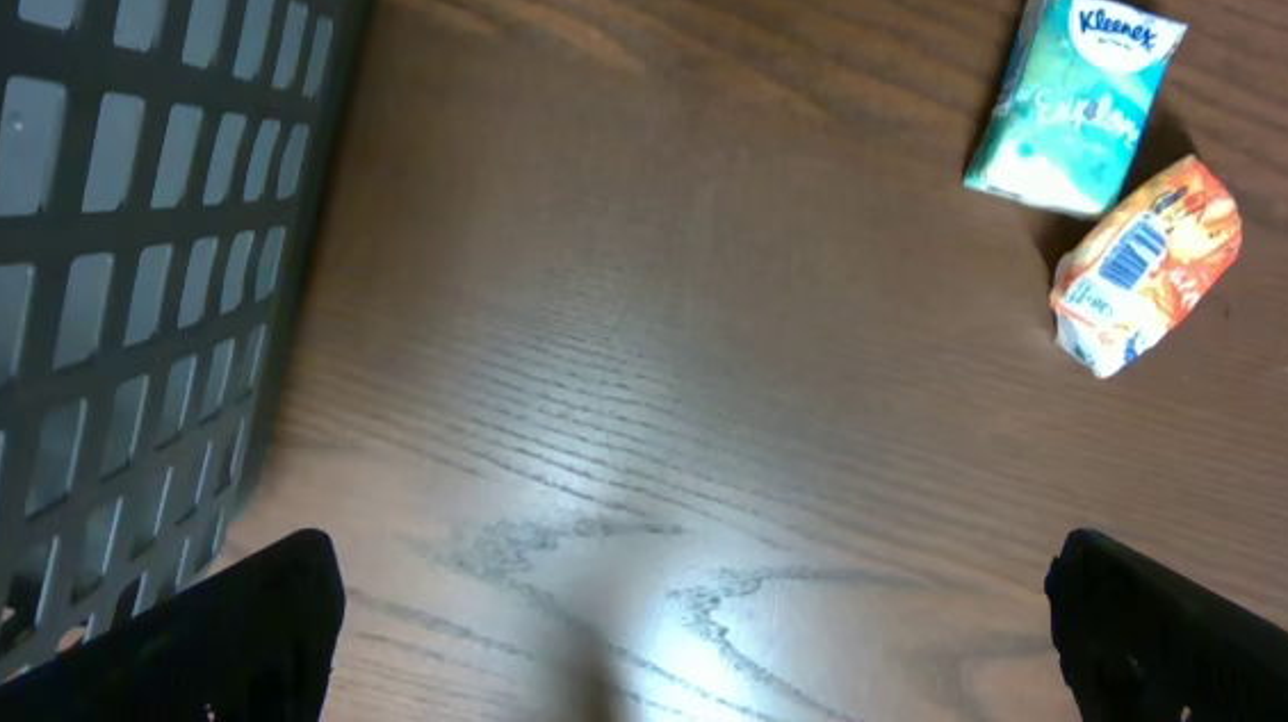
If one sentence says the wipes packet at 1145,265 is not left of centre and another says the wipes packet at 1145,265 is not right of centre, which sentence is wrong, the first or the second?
the second
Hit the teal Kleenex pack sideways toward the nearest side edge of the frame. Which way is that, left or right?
right
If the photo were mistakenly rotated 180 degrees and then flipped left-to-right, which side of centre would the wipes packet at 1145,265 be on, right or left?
right
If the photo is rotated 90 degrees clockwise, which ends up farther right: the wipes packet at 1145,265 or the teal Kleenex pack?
the teal Kleenex pack
